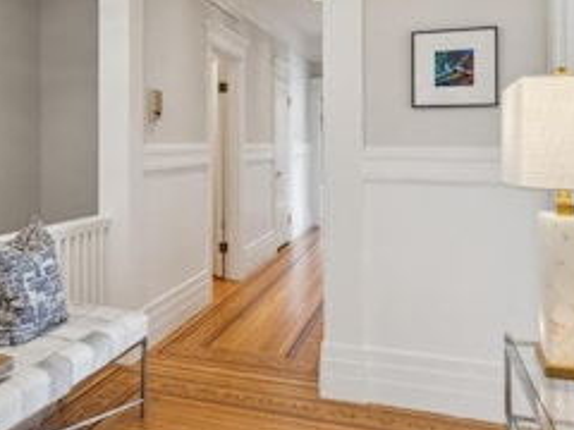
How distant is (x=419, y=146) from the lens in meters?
3.26

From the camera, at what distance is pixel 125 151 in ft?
11.6

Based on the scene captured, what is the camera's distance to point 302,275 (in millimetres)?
6364

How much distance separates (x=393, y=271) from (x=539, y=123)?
1.73m

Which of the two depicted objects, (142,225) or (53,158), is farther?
(53,158)

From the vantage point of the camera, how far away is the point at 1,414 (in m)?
1.86

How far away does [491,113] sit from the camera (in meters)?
3.22

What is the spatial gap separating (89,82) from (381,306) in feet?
9.53

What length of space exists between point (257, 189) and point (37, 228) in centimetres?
412

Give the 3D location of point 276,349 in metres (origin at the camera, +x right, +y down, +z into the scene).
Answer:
(-0.12, 0.83, 4.10)

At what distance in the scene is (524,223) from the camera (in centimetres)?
327

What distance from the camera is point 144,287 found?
3.81 m

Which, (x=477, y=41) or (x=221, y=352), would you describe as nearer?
(x=477, y=41)

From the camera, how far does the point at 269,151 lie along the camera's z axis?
275 inches

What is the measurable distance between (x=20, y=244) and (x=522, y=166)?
6.15 feet

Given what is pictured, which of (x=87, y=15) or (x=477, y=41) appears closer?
(x=477, y=41)

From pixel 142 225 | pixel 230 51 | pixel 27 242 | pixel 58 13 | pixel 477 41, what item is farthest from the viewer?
pixel 230 51

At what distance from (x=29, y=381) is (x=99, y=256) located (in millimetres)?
1508

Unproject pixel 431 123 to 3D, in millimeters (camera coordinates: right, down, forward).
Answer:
(663, -471, 3253)

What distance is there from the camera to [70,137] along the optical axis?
4.84 m

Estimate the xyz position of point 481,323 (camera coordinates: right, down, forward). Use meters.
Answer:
(0.87, 0.49, 3.34)

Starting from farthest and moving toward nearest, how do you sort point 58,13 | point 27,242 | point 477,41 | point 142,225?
point 58,13 → point 142,225 → point 477,41 → point 27,242

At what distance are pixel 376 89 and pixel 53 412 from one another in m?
2.25
